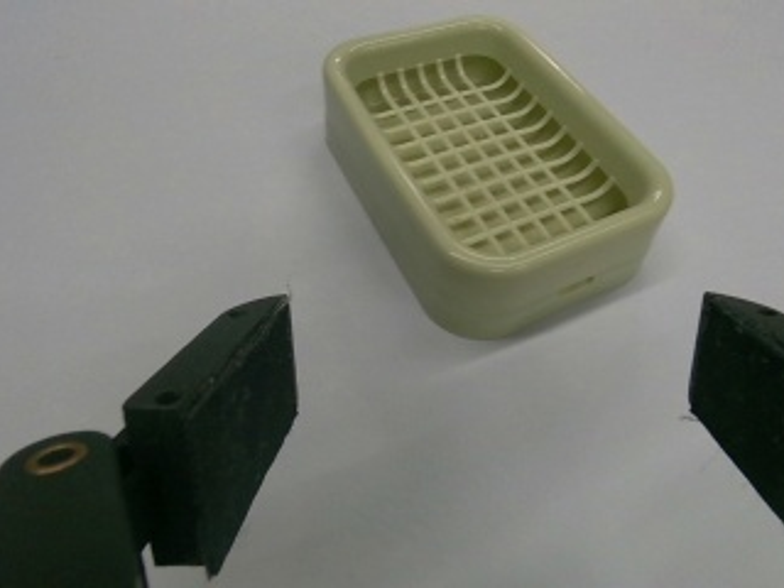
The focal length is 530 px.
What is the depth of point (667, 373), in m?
0.166
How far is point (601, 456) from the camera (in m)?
0.149
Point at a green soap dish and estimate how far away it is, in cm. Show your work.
Pixel: (513, 189)
Edge pixels: (375, 226), (593, 99)
Apparent size = sqrt((593 - 375)**2 + (226 - 99)**2) = 252 px
True size ~ 9.1 cm
Distance = focal length * true size / apparent size = 530 * 9.1 / 252 = 19.1 cm
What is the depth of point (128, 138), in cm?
20.8
